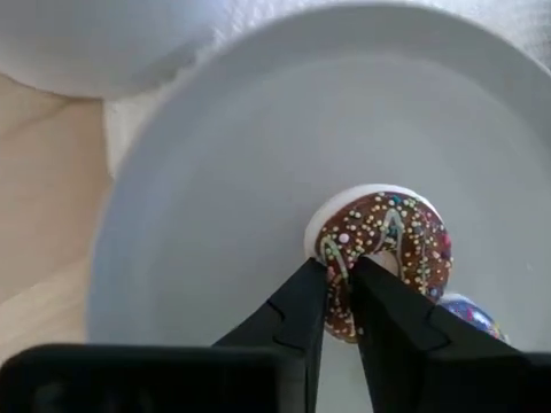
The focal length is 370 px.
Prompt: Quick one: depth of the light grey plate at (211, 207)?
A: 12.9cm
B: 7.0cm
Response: A

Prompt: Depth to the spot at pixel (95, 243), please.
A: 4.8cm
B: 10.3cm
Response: B

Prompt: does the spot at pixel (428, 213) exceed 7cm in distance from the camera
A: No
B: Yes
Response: B

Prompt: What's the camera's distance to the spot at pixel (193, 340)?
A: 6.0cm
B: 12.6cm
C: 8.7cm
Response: B

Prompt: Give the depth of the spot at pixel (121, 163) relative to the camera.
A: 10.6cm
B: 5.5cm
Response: A

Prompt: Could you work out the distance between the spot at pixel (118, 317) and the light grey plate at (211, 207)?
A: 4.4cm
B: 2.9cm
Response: A

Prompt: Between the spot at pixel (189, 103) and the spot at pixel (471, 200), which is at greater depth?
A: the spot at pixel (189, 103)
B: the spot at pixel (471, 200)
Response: B

